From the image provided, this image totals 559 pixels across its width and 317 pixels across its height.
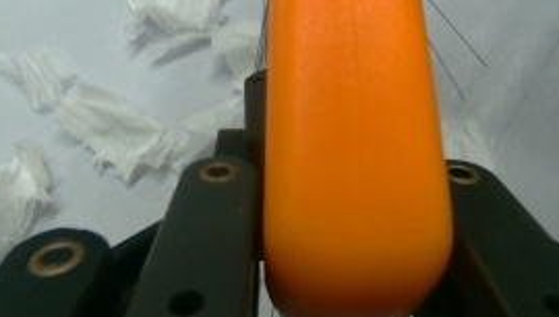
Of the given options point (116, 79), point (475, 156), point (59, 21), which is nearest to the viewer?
point (475, 156)

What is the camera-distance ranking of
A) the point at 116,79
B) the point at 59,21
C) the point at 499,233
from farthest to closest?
the point at 59,21 → the point at 116,79 → the point at 499,233

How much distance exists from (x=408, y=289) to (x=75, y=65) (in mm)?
223

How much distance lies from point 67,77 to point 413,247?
217 mm

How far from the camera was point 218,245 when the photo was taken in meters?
0.065

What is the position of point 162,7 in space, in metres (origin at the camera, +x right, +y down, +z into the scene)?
(-0.064, -0.083, 0.246)

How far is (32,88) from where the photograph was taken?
0.745 feet

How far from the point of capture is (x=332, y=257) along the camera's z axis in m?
0.065

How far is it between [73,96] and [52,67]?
0.026 meters

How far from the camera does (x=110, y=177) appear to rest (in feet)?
0.666

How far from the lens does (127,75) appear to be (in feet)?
0.769

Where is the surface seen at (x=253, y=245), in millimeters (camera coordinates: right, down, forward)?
(-4, 13, 67)

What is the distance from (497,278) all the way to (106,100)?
0.670ft

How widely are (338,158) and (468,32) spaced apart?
232mm

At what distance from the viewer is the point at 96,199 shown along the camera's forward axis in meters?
0.197

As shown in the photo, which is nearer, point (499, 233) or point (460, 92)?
point (499, 233)

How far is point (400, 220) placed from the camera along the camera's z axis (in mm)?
66

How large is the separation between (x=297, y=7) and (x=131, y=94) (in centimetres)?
16.8

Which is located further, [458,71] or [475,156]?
[458,71]

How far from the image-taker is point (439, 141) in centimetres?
7.3

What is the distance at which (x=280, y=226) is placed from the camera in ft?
0.223

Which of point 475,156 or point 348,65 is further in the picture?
point 475,156

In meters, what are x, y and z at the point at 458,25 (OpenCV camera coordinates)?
(0.107, -0.079, 0.265)
